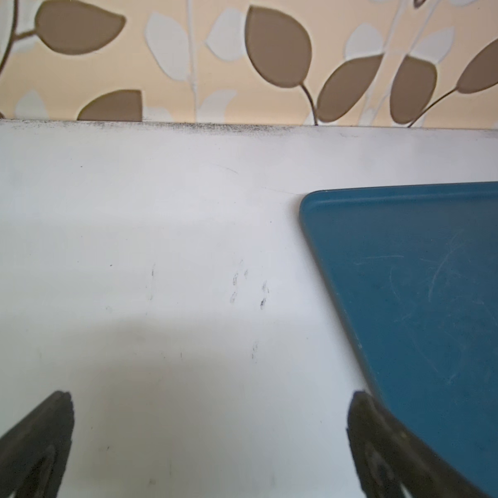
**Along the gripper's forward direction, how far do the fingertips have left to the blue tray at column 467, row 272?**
149 mm

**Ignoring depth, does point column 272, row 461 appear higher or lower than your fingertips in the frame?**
lower

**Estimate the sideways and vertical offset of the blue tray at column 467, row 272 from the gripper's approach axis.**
right by 230 mm, down by 43 mm

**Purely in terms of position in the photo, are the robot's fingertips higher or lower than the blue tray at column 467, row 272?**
lower

